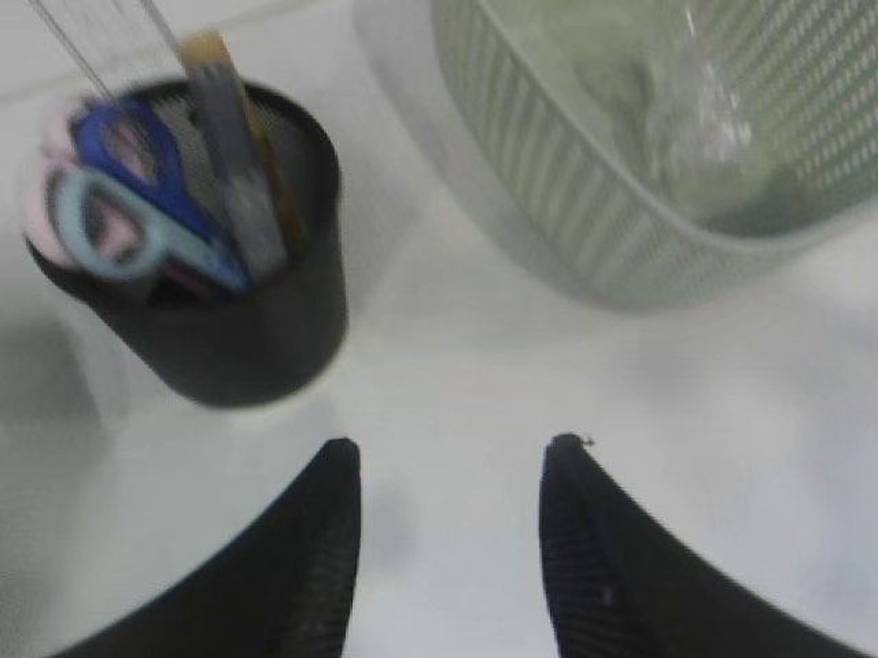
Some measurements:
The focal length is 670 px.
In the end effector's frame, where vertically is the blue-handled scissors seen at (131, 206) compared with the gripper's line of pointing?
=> The blue-handled scissors seen at (131, 206) are 3.3 cm up.
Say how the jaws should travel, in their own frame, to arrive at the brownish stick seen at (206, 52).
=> Move 6.4 cm left, 7.1 cm up and 9.0 cm forward.
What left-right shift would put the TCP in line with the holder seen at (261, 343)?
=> My estimate is 5.5 cm left.
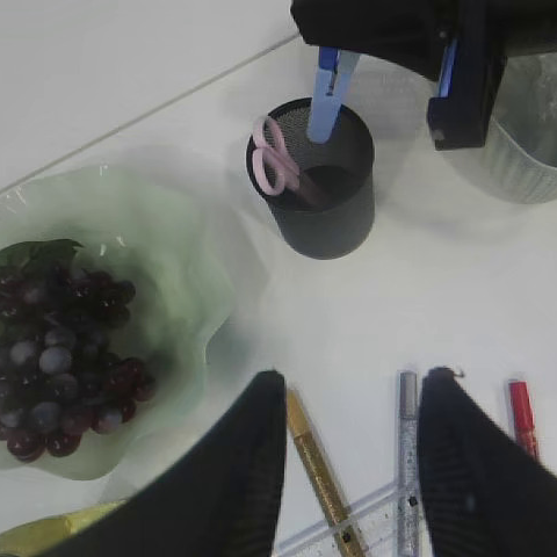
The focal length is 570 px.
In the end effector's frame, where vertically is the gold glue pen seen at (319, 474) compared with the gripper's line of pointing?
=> The gold glue pen seen at (319, 474) is 21.0 cm down.
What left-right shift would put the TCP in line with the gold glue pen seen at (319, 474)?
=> My estimate is 2.0 cm left.
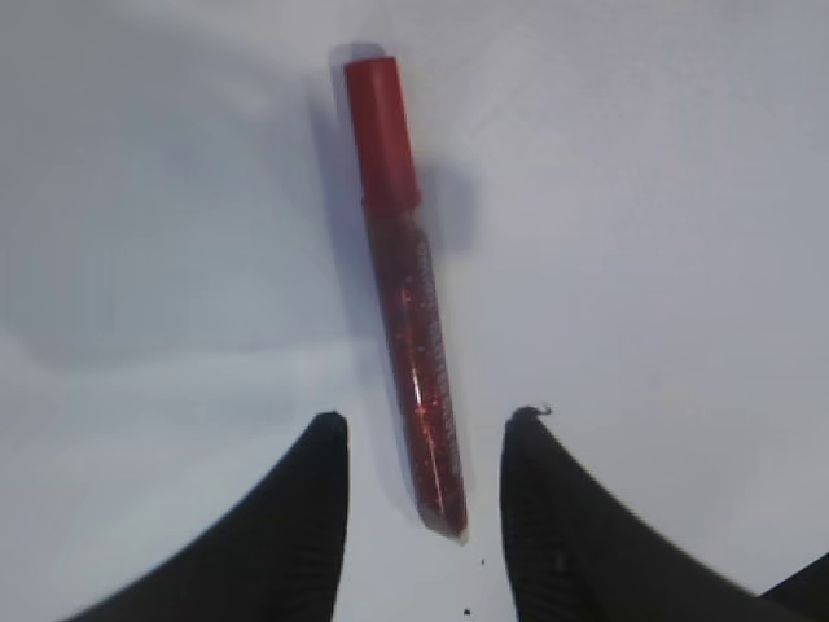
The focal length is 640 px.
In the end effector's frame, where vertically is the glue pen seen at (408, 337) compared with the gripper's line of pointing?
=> The glue pen seen at (408, 337) is 0.5 cm up.
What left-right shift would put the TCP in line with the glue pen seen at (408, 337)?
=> My estimate is 0.4 cm left.
